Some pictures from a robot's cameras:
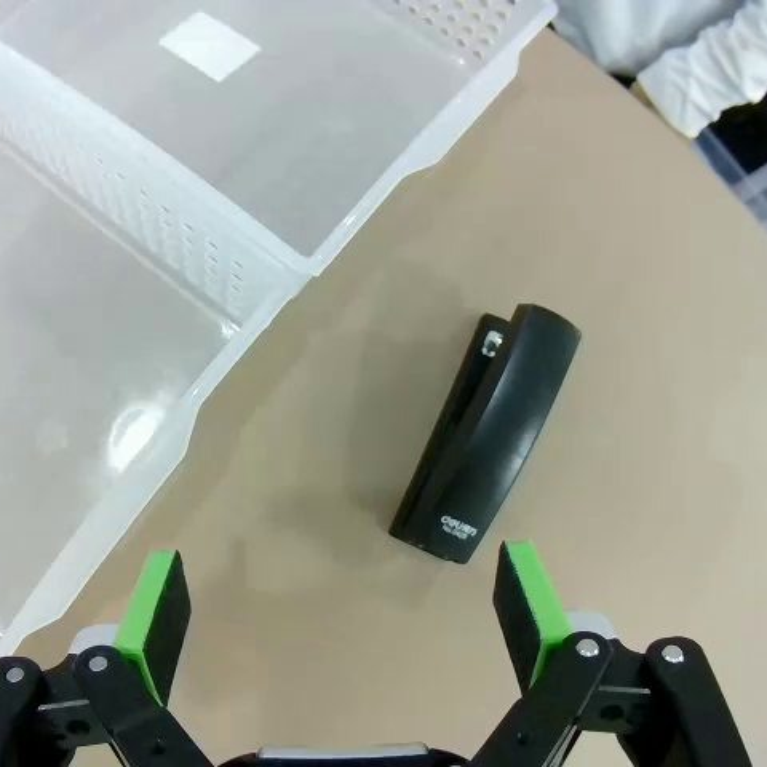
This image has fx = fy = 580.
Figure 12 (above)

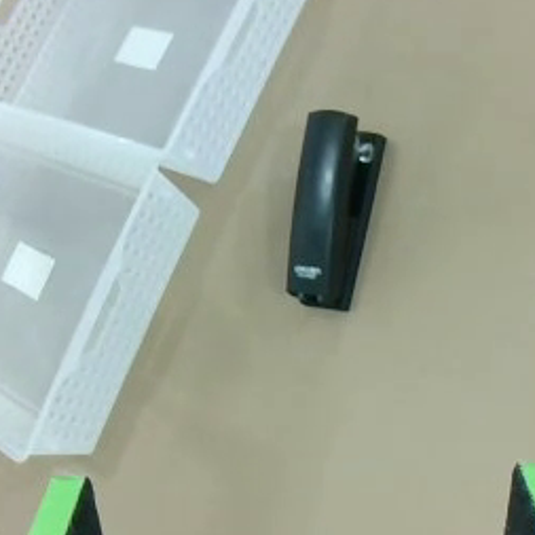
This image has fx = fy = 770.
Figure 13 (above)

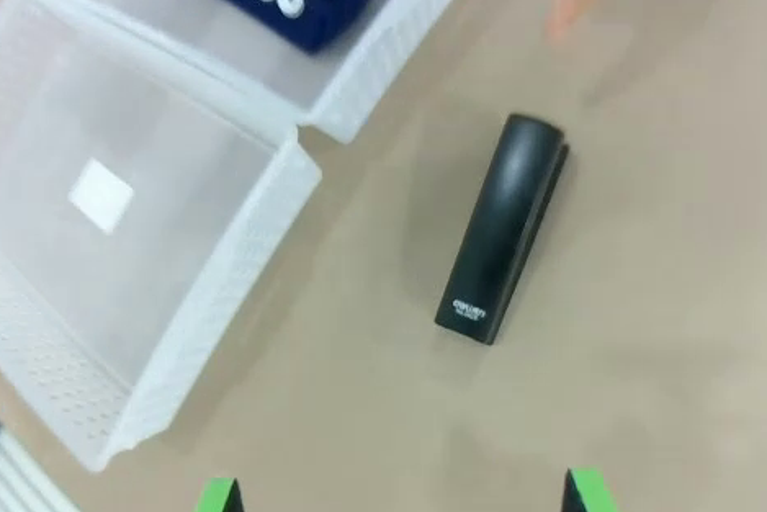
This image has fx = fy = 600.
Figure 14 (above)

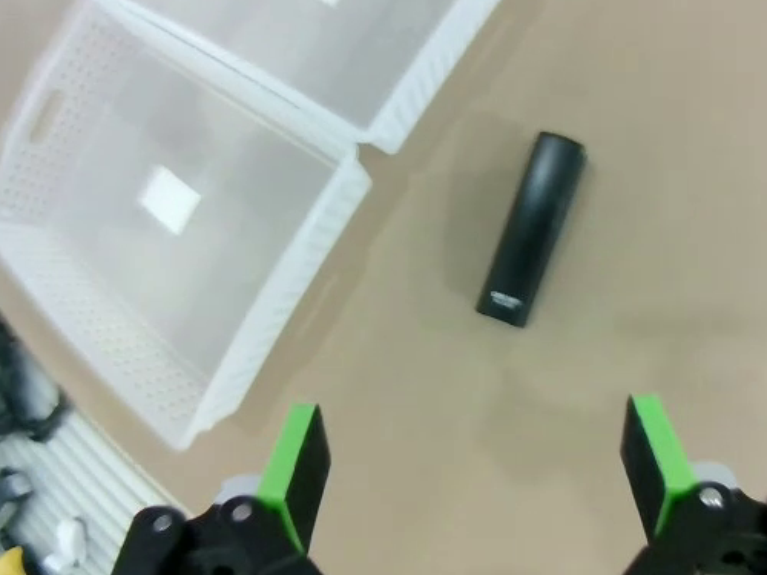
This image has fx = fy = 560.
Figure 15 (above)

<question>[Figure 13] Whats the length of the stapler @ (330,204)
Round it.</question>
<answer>In the real world, the longest dimension of the stapler @ (330,204) is about 11 cm.</answer>
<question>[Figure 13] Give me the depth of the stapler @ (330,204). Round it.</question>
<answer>The stapler @ (330,204) lies at roughly 45 cm from the camera.</answer>
